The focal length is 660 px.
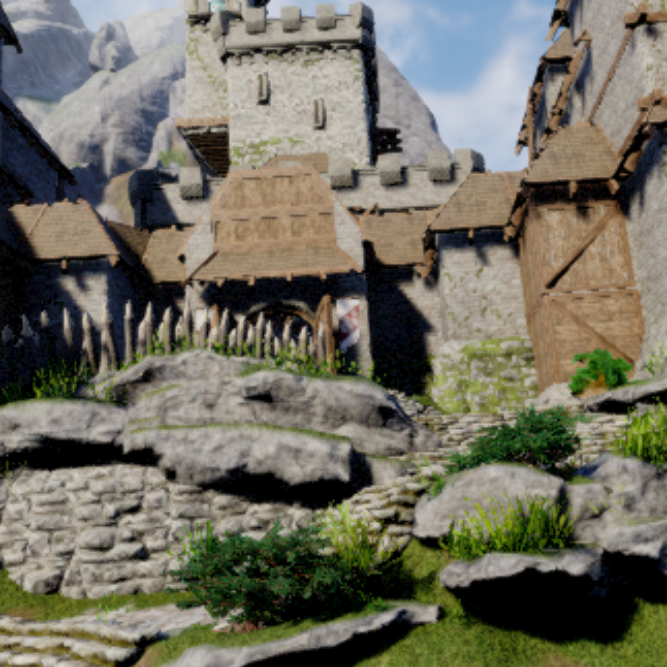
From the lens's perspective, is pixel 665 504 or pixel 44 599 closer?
pixel 665 504

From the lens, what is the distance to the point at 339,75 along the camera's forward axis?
50135 millimetres

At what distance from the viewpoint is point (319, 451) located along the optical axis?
14199mm

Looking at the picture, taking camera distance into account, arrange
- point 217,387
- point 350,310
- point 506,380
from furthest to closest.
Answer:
point 350,310, point 506,380, point 217,387

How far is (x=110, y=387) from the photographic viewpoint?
51.8 ft

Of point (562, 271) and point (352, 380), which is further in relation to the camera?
point (562, 271)

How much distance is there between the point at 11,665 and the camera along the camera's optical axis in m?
10.8

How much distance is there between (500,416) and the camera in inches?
700

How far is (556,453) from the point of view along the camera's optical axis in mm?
8886

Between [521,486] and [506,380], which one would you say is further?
[506,380]

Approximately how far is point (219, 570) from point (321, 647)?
217 centimetres

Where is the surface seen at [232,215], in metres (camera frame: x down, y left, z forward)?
(-4.22, 3.52, 25.46)

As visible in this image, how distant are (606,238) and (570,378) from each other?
4.84 metres

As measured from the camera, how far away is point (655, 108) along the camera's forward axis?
720 inches

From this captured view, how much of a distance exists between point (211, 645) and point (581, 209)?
18.0 meters

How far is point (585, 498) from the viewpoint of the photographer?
27.2 feet

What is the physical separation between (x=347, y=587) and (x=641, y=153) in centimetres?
1676

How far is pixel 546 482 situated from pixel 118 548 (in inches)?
373

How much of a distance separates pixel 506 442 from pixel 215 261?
699 inches

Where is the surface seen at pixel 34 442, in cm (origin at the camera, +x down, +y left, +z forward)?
(239, 622, 1498)

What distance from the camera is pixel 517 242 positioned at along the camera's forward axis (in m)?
23.8

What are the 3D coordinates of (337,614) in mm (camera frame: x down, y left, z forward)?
(3388, -72, 7789)

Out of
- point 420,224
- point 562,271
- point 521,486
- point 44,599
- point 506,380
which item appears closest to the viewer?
point 521,486
